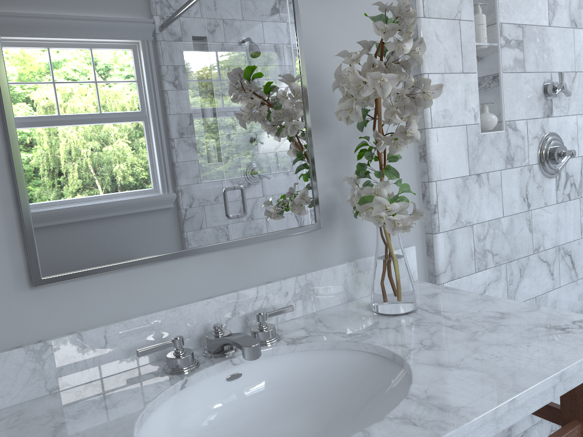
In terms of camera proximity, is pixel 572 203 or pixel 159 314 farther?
pixel 572 203

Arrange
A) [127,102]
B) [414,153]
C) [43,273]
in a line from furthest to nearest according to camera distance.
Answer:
[414,153], [127,102], [43,273]

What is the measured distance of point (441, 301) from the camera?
1.33 meters

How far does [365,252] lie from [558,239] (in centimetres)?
301

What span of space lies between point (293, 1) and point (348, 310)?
2.65 ft

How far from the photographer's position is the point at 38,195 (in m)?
0.98

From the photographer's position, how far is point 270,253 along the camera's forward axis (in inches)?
51.1

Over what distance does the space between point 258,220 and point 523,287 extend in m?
3.19

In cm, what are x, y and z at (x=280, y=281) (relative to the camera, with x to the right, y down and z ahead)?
(-3, 16, 129)

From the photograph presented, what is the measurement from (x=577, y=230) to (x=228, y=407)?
3.62m

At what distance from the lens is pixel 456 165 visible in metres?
4.34

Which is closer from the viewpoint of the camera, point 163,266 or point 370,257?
point 163,266

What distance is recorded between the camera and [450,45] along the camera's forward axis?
15.1 ft

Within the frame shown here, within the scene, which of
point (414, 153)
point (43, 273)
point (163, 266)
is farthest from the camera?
point (414, 153)

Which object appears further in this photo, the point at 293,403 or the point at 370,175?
the point at 370,175

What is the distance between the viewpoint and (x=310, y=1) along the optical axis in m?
1.32

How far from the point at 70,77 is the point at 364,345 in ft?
2.71

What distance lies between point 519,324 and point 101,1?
112 cm

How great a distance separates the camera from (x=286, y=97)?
127cm

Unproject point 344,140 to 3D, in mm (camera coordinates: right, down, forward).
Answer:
(148, -218, 1407)

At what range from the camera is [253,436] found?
1037 millimetres

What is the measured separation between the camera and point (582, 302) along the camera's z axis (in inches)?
145

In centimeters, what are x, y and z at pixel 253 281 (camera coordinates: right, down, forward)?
(-10, 16, 128)
